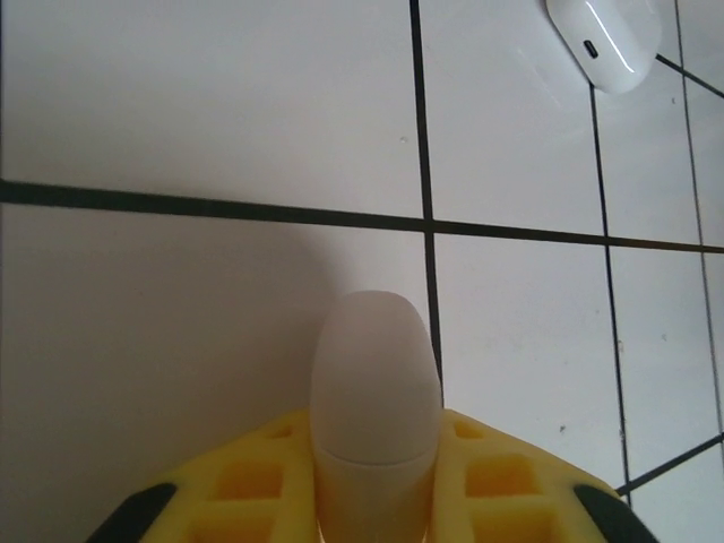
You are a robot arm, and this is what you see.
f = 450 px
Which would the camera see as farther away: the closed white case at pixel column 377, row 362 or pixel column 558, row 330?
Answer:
pixel column 558, row 330
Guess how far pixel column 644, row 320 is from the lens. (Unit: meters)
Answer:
0.197 m
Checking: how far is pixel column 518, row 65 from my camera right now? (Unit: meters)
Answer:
0.161 m
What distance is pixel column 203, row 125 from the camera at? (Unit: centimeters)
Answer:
9.6 cm
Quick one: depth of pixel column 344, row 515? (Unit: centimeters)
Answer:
6.9 cm
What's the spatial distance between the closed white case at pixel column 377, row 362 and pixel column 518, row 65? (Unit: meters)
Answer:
0.141 m
